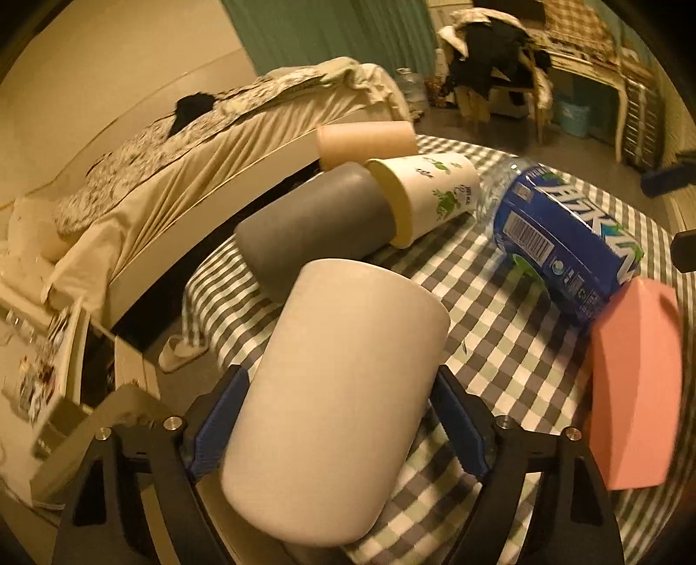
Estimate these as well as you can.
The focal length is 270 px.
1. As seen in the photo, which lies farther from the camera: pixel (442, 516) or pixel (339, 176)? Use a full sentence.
Looking at pixel (442, 516) and pixel (339, 176), the one further back is pixel (339, 176).
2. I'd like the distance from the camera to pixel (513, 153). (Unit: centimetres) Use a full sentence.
Judging by eye, pixel (513, 153) is 114.3 centimeters from the camera.
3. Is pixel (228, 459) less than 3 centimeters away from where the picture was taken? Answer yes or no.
No
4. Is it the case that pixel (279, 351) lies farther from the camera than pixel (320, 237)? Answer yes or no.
No
